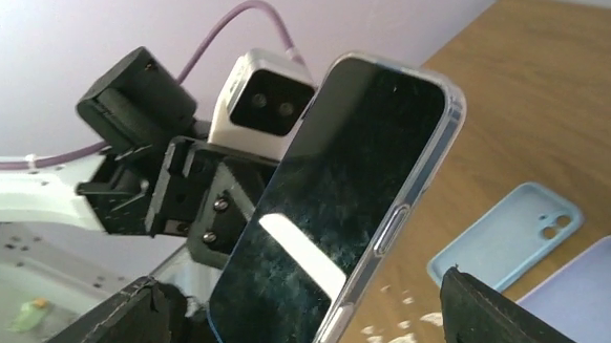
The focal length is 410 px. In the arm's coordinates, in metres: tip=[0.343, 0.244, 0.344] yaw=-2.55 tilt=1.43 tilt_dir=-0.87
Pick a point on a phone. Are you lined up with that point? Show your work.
Phone: at (333, 218)
Where the gripper would land, going straight down: below the picture
Error right in the picture ≈ -0.010 m
Error up in the picture ≈ 0.057 m
Picture right, in the arm's axes = (cos(yaw), sin(yaw)) = (cos(-2.55), sin(-2.55)) = (-0.830, -0.558)
Picture up, in the arm's axes = (-sin(yaw), cos(yaw)) = (0.558, -0.830)
Move = error right × picture right + error up × picture up = -0.010 × (-0.830, -0.558) + 0.057 × (0.558, -0.830) = (0.040, -0.042) m
Target = tip + move = (0.343, 0.244) + (0.040, -0.042) = (0.383, 0.202) m
Length of the move = √(0.040² + (-0.042)²) = 0.058 m
Lined up (within 0.02 m)? 0.058 ≥ 0.02, so no
